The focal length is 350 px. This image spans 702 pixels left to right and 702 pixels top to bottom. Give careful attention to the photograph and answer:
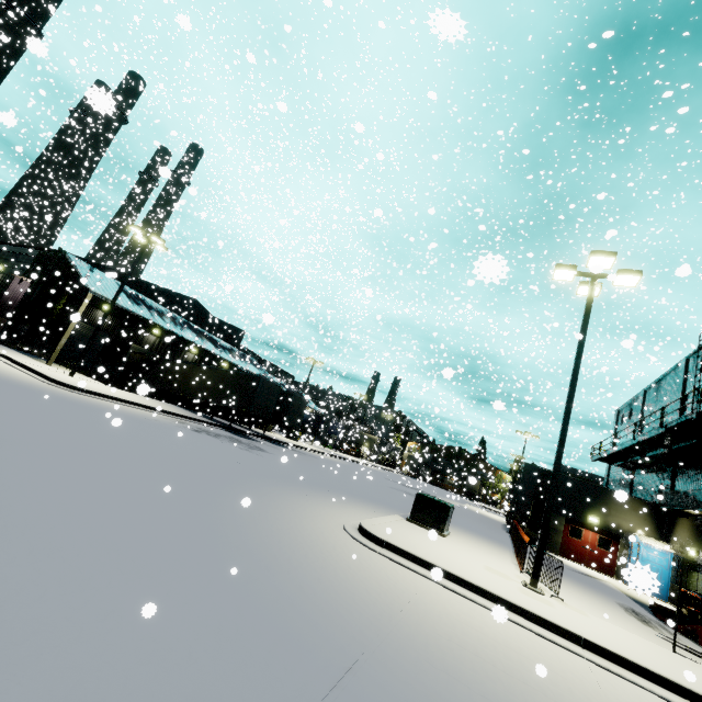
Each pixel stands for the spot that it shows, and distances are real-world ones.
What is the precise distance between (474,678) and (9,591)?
5177 millimetres

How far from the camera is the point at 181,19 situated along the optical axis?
271 centimetres

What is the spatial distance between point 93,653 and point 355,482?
21.7 metres

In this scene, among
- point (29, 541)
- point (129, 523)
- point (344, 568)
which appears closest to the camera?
point (29, 541)

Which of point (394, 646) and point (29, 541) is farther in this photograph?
point (394, 646)

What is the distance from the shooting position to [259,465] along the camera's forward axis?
1523 cm

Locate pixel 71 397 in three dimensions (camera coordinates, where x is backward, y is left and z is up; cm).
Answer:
(-1491, 1186, -198)

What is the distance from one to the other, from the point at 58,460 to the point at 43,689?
5.74 metres

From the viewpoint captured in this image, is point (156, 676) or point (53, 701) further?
point (156, 676)

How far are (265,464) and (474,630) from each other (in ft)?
39.2

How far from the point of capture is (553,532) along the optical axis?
23.2 metres

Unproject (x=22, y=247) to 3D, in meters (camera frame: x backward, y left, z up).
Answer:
(-29.89, 27.98, 8.83)

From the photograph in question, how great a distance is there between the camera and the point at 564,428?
10516mm

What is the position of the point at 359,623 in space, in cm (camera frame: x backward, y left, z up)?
(-476, -11, -370)

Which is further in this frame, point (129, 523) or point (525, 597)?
point (525, 597)

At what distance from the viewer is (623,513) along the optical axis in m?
22.2

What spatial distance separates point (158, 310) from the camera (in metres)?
31.8

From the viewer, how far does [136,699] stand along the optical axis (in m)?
2.51

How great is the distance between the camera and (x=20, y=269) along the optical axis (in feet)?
94.7

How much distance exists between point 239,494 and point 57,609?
21.0 ft

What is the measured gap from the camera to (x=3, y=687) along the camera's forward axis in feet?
7.38

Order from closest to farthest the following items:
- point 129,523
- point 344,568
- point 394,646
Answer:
point 394,646 → point 129,523 → point 344,568

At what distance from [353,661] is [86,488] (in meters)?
5.06
